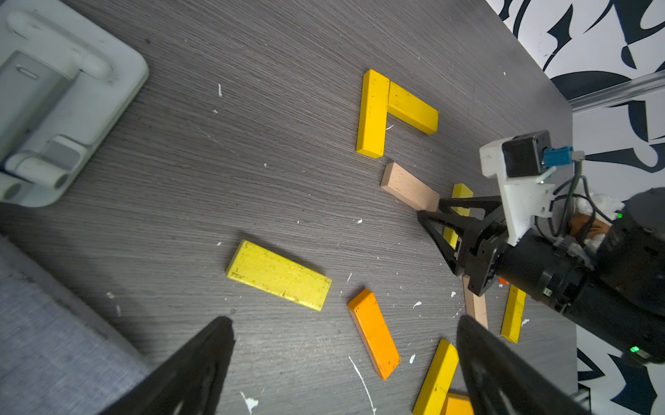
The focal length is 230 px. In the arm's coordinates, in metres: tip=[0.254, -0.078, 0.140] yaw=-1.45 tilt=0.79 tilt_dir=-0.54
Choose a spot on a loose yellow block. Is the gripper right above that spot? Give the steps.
Loose yellow block: pixel (279, 275)
Going straight down, the gripper lands at: (267, 282)
Error right in the picture ≈ 0.010 m
Error up in the picture ≈ 0.004 m
Picture right, in the arm's axes = (cos(yaw), sin(yaw)) = (cos(-1.45), sin(-1.45)) = (0.121, -0.993)
Picture up, in the arm's axes = (-sin(yaw), cos(yaw)) = (0.993, 0.121)
Move = error right · picture right + error up · picture up = 0.010 · (0.121, -0.993) + 0.004 · (0.993, 0.121) = (0.005, -0.009) m
Goal = tip + move = (0.254, -0.078) + (0.005, -0.009) = (0.259, -0.087) m
Length of the move = √(0.005² + (-0.009)²) = 0.010 m
Lined up (within 0.02 m)? 0.010 < 0.02, so yes
